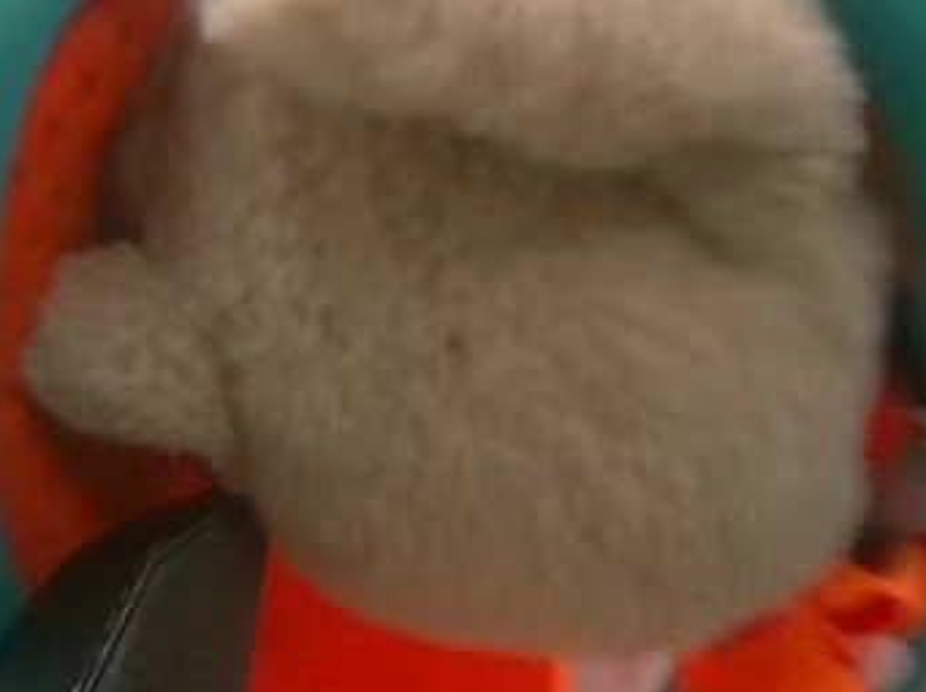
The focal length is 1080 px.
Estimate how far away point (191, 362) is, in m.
0.08
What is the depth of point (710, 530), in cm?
8.6
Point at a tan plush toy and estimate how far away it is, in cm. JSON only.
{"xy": [501, 283], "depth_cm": 8.0}
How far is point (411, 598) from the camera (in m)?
0.09
